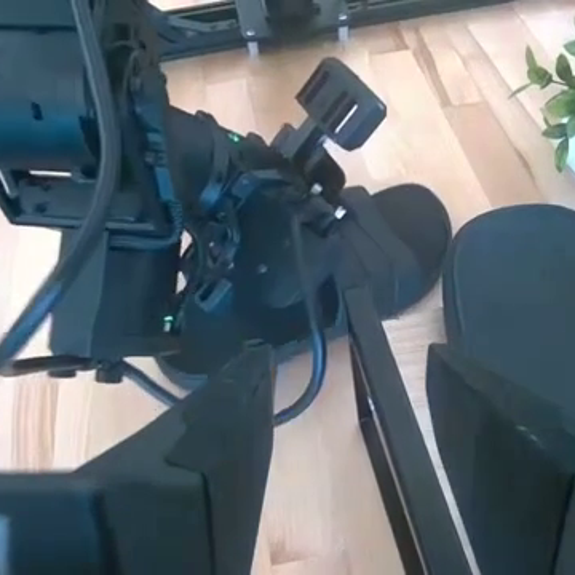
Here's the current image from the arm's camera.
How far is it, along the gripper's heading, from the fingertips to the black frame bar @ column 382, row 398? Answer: 6.7 cm.
